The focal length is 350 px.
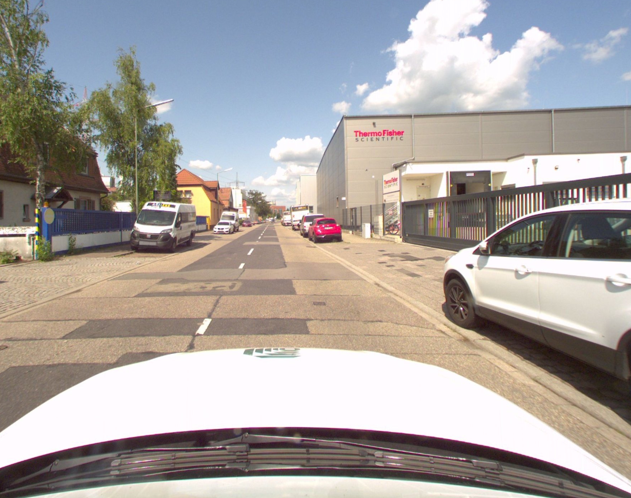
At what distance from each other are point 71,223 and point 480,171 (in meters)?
28.5

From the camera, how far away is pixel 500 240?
4628 millimetres

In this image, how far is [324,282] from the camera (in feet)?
27.4

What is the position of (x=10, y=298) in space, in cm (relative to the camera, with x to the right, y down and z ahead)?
(-608, 99, 624)

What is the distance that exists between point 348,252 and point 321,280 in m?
6.70

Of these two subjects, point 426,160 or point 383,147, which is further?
point 383,147

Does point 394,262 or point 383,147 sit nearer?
point 394,262

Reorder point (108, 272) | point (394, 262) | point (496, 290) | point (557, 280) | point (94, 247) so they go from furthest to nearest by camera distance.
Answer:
point (94, 247) → point (394, 262) → point (108, 272) → point (496, 290) → point (557, 280)

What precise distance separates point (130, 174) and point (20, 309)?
1782 centimetres

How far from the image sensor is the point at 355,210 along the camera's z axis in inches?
1087

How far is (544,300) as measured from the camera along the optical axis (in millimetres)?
3708

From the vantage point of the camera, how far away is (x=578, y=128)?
3292 cm

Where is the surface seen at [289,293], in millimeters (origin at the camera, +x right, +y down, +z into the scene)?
(-581, 869, 7116)

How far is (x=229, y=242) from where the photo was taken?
73.3 ft

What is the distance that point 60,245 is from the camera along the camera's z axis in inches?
502

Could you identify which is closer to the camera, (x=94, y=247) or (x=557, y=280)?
(x=557, y=280)

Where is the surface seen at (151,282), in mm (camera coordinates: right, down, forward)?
(-4021, 807, 8068)

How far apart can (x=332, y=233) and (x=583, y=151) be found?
25.9 meters

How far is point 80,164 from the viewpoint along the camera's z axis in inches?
522

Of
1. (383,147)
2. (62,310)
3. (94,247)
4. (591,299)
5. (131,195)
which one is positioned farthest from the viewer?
(383,147)

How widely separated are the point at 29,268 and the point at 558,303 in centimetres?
1285

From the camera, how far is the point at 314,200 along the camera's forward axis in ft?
253

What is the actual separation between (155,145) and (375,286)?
18.8 metres
